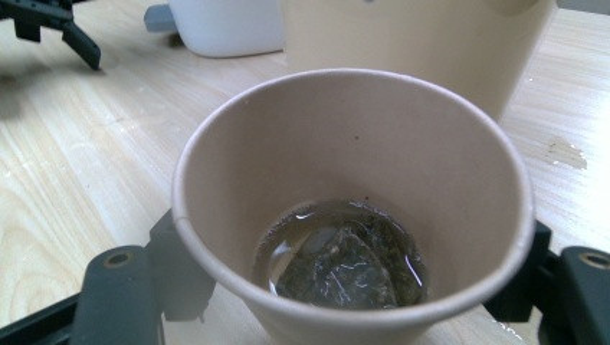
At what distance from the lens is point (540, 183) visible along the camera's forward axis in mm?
165

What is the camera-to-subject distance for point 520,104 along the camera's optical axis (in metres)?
0.220

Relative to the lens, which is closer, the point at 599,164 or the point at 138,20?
the point at 599,164

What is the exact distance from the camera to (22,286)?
0.450 ft

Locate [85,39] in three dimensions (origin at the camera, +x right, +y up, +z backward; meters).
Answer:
(-0.203, 0.123, -0.288)

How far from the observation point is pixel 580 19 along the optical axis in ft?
1.084

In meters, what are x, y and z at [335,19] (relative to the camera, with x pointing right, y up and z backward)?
(0.015, 0.074, -0.152)

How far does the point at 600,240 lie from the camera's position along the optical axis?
13.9cm

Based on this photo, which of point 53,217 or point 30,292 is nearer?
point 30,292

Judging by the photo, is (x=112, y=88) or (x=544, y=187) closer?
(x=544, y=187)

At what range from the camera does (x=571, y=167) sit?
173mm

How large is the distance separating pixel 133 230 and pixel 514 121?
0.785 ft

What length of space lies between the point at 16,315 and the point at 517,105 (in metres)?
0.302

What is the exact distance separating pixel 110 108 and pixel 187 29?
105 mm

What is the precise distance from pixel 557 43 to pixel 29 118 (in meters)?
0.461

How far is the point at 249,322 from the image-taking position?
0.396 ft

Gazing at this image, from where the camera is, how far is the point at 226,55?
0.982 ft
